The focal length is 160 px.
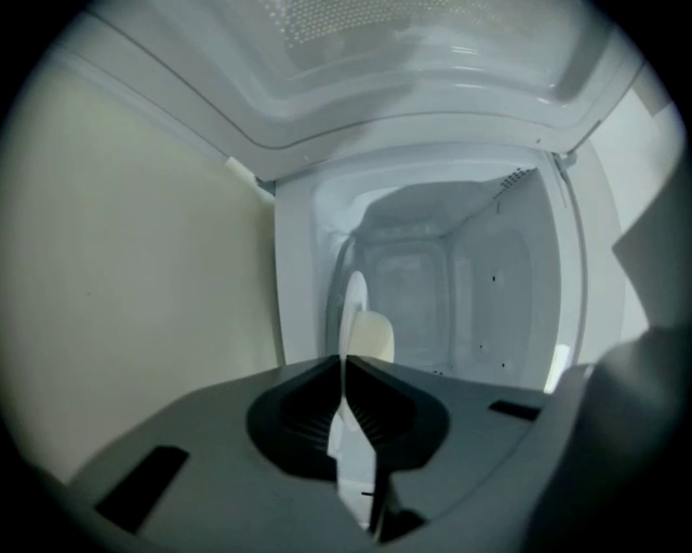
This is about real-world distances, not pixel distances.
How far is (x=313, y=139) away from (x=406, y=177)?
0.067 metres

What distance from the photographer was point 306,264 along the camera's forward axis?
0.111m

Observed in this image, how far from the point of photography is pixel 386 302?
0.327m

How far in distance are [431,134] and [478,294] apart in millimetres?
235

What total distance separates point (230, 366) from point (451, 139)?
0.204 meters

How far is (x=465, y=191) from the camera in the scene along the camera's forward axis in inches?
5.23

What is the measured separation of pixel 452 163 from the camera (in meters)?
0.081

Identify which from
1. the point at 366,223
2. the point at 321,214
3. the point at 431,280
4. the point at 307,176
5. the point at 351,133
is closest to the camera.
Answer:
the point at 351,133

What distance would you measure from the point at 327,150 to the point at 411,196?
0.395 ft

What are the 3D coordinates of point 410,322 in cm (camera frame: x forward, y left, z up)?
(31.7, -13.2, -9.5)

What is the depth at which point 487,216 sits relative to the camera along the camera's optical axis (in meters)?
0.153

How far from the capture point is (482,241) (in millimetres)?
182

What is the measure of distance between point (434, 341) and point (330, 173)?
1.155ft

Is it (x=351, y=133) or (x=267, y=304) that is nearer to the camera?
(x=351, y=133)

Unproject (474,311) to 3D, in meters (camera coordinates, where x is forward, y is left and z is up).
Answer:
(0.221, -0.206, -0.057)

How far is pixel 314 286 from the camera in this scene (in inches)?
4.34

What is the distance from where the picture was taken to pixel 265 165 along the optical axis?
0.084m

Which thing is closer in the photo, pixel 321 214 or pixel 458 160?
pixel 458 160

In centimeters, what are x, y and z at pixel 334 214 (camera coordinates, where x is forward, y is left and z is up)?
(14.4, 1.1, 5.7)

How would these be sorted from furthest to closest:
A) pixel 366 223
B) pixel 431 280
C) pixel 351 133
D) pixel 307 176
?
pixel 431 280 > pixel 366 223 > pixel 307 176 > pixel 351 133

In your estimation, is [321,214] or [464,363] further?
[464,363]

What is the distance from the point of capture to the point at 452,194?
149 millimetres

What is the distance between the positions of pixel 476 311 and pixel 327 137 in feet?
0.950
